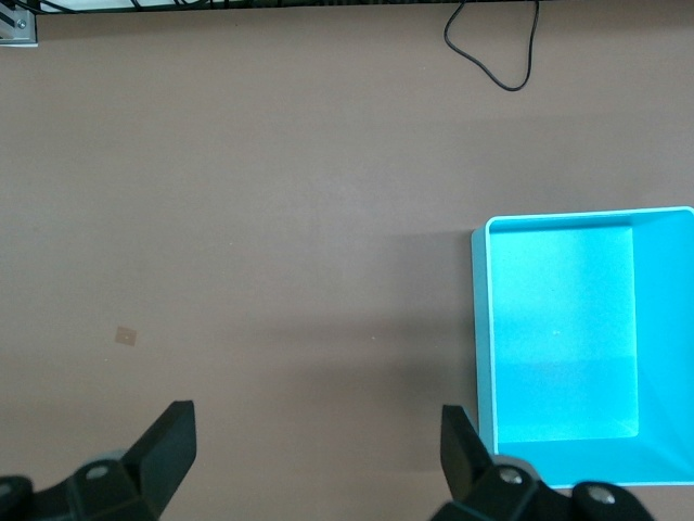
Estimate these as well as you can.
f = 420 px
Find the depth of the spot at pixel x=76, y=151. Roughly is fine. 59 cm
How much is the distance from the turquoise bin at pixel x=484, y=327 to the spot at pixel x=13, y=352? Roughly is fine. 66 cm
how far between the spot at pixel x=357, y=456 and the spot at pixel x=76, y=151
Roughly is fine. 59 cm
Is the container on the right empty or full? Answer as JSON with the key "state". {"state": "empty"}
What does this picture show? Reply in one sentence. A bright blue, open container sits on the right of a plain beige-grey surface, with two black gripper fingers at the bottom edge and a dark cable looping in at the top.
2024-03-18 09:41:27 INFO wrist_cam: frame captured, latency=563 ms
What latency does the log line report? 563 ms
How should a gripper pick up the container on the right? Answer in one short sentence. Pinch one of its side walls at the rim, with one finger inside and one outside, and lift gently.
